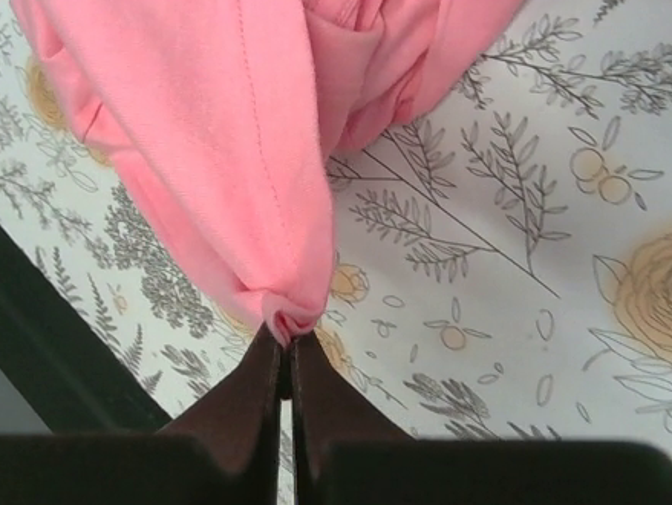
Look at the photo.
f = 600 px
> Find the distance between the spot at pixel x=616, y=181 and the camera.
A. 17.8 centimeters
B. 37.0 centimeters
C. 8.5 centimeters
A
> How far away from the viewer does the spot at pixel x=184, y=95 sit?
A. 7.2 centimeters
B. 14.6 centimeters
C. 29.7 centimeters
B
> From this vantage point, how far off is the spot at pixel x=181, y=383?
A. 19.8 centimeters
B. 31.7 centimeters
B
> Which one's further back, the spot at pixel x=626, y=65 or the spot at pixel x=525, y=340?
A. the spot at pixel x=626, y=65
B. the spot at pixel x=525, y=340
B
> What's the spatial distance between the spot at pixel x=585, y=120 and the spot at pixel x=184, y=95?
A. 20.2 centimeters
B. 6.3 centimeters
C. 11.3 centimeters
C
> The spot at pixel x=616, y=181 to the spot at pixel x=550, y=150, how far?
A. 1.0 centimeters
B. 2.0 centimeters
B
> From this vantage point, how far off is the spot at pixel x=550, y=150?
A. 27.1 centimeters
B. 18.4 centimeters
B
